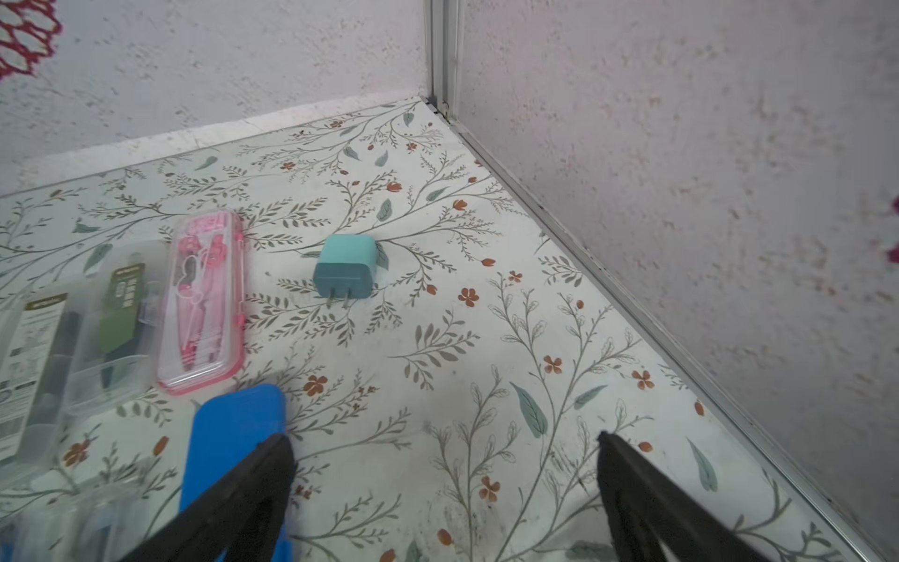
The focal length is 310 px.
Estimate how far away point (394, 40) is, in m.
0.43
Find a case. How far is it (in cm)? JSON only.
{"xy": [201, 354], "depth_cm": 21.7}
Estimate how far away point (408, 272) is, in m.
0.27
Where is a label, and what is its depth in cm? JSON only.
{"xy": [123, 297], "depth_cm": 23.6}
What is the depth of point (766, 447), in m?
0.22
